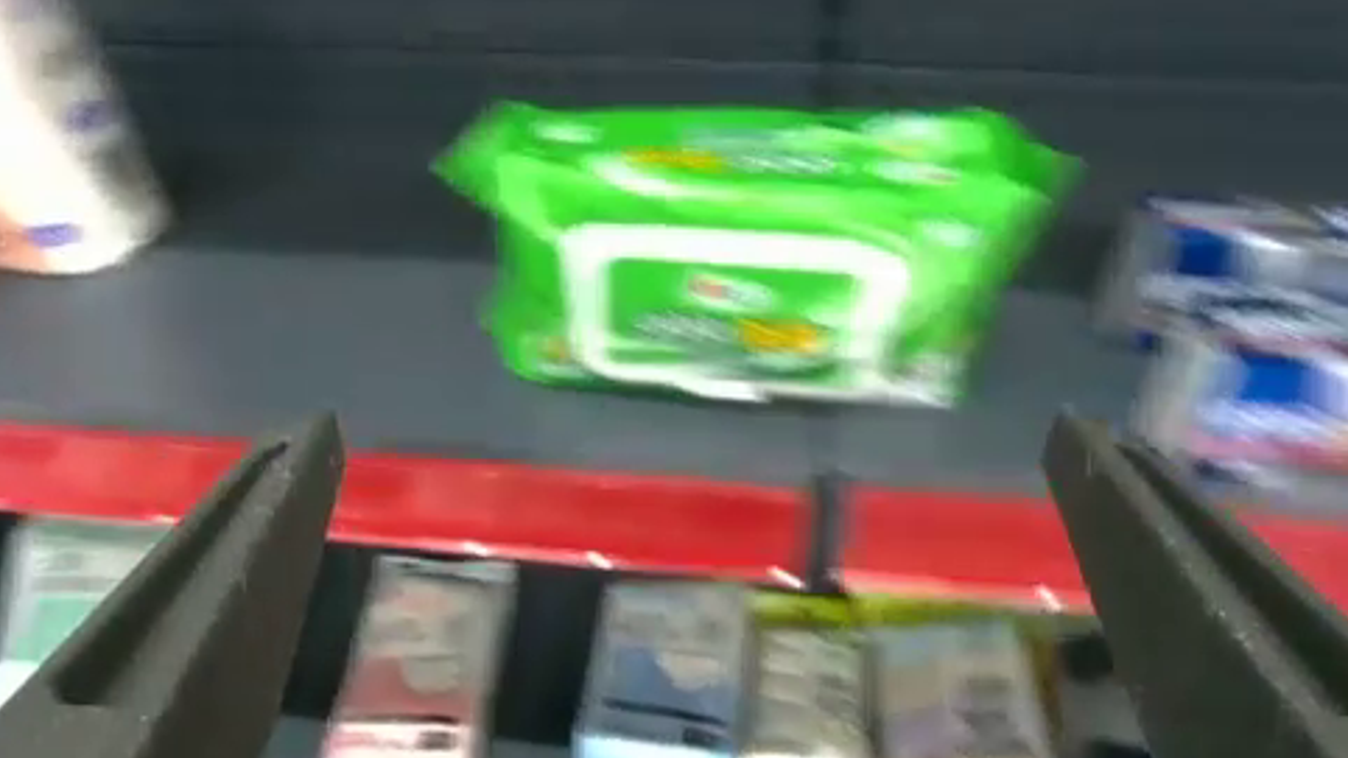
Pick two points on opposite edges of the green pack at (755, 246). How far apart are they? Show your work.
Physical size ≈ 10.9 cm
Edge pixels: (753, 401), (758, 110)
Apparent size = sqrt((758 - 753)^2 + (401 - 110)^2) = 291 px
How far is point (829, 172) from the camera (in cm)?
31.5
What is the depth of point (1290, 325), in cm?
31.1
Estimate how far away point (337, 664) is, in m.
0.77
